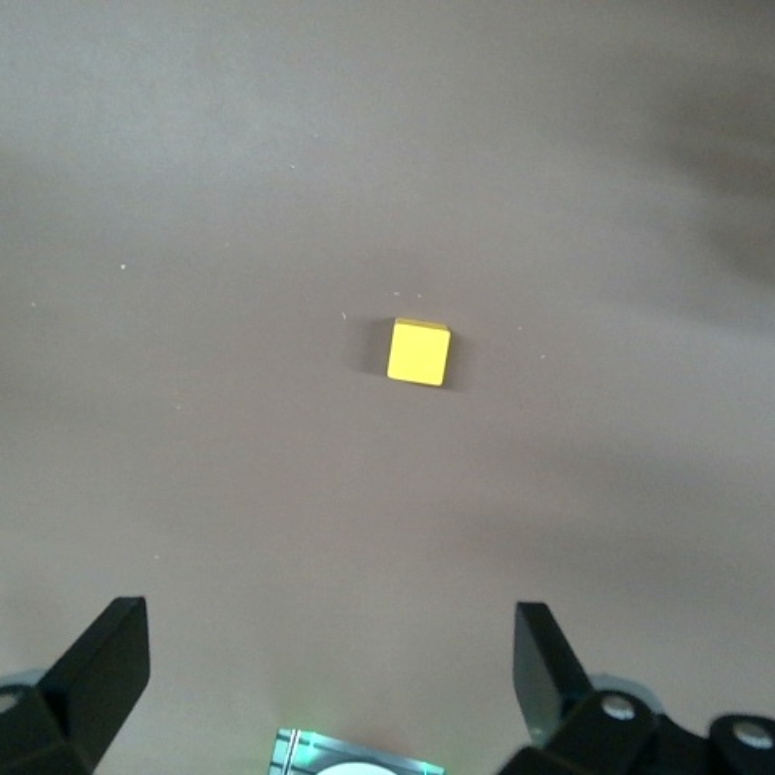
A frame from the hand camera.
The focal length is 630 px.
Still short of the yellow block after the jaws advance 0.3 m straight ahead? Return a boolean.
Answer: true
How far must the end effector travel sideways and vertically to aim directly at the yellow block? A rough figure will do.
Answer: 0.05 m right; 0.05 m up
